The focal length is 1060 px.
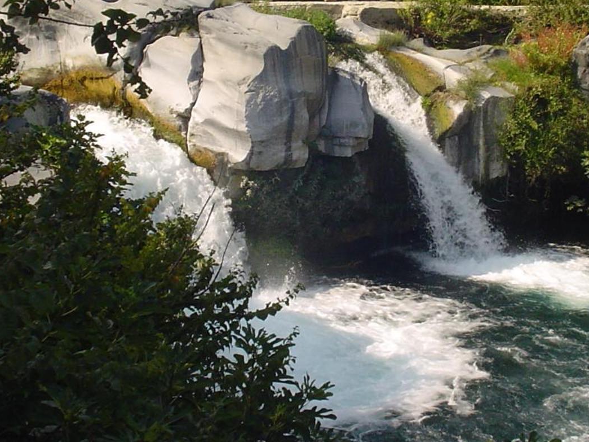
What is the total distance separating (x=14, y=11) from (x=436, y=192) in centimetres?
978

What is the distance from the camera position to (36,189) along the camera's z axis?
5414 mm

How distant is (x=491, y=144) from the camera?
537 inches

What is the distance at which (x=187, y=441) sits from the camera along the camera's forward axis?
13.0 feet

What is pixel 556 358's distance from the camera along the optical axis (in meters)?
10.3

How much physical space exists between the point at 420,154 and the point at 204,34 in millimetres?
3234

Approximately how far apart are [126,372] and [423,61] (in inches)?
424

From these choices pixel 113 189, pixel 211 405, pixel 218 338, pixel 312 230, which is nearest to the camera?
pixel 211 405

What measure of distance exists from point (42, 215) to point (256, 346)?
1282 millimetres

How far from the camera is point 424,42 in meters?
15.3

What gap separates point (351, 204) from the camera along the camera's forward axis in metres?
12.9

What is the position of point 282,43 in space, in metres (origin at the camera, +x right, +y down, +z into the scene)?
(-0.13, -1.98, 11.71)

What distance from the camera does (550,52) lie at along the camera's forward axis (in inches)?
555

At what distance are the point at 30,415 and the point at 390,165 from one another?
9.53m

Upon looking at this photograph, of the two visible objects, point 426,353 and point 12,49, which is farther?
point 426,353

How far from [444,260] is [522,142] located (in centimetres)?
187

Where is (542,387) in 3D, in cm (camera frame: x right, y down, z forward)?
(228, 152, 971)

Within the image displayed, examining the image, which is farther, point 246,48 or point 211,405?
point 246,48

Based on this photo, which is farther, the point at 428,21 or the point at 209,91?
the point at 428,21

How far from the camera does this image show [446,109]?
13489 millimetres

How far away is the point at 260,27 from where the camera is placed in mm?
12031

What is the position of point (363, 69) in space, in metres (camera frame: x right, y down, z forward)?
(0.92, -2.01, 13.88)

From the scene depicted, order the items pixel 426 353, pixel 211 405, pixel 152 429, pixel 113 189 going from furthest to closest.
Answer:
1. pixel 426 353
2. pixel 113 189
3. pixel 211 405
4. pixel 152 429
